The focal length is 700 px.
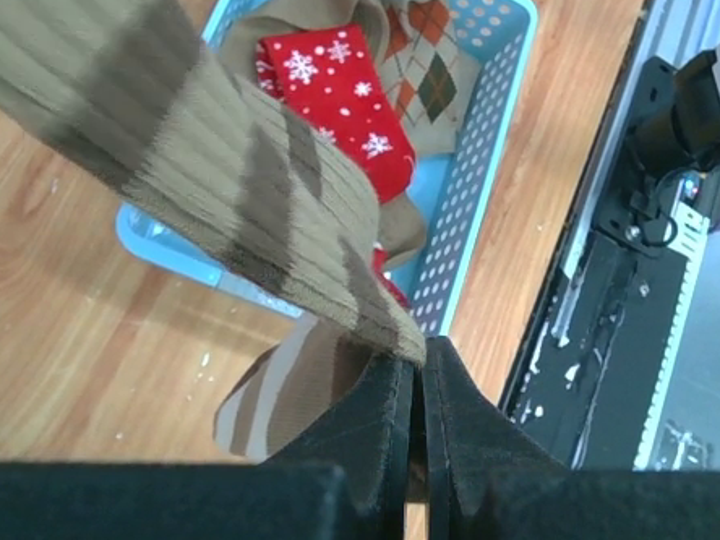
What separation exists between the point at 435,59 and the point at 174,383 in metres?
0.302

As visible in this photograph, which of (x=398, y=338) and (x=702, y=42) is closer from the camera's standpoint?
(x=398, y=338)

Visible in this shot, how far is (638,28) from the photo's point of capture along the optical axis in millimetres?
683

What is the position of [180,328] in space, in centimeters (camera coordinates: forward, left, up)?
(48.4, 11.9, -3.9)

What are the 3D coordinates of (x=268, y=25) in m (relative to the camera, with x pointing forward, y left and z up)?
(0.492, 0.063, 0.171)

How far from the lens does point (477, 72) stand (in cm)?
57.8

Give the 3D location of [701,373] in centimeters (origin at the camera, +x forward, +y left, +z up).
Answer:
(59.8, -30.4, -9.3)

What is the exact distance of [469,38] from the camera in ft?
1.860

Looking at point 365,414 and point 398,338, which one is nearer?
point 365,414

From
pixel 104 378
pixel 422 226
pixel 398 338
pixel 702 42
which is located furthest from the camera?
pixel 702 42

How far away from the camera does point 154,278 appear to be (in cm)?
48.7

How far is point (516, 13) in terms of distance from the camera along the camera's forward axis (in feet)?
1.730

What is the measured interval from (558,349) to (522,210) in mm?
120

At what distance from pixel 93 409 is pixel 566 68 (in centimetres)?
48.1

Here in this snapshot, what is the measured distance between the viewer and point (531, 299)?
56.6 cm

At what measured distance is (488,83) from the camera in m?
0.554

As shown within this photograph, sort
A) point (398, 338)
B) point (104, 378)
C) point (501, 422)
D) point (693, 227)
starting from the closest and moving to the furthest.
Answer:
point (501, 422) → point (398, 338) → point (104, 378) → point (693, 227)

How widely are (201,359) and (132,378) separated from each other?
45mm

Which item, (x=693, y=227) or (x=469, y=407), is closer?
(x=469, y=407)

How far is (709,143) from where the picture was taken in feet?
1.703

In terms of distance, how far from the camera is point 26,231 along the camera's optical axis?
47.0cm

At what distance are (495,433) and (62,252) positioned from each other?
439mm

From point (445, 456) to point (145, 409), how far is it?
41.9cm
